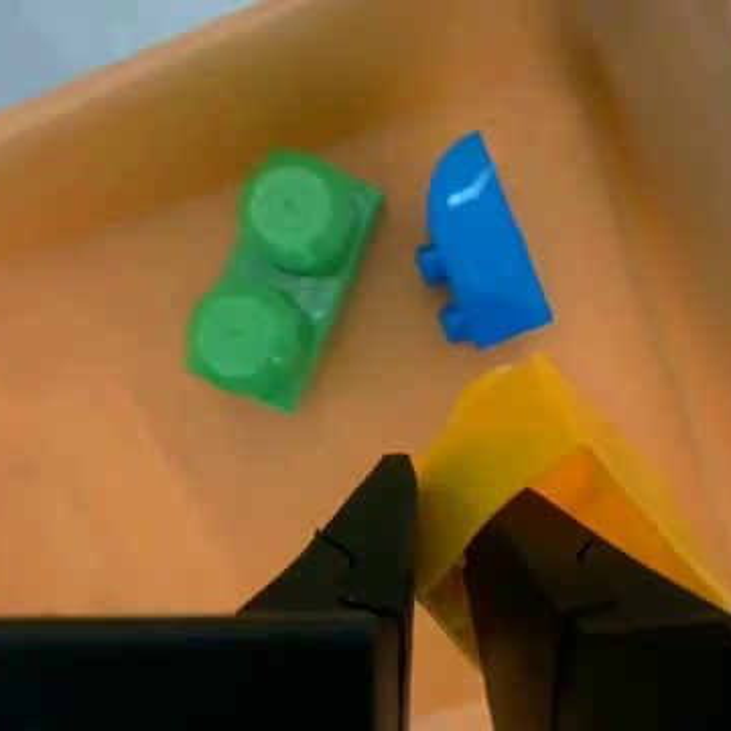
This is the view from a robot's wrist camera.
> If the green block at 281,287 and the blue block at 486,242 traded places, would the green block at 281,287 end up to the left or right of the blue block at 486,242?
right
> Shifting the blue block at 486,242 which way, right or left in the camera view, would widen the horizontal gap between it and the green block at 281,287?
right
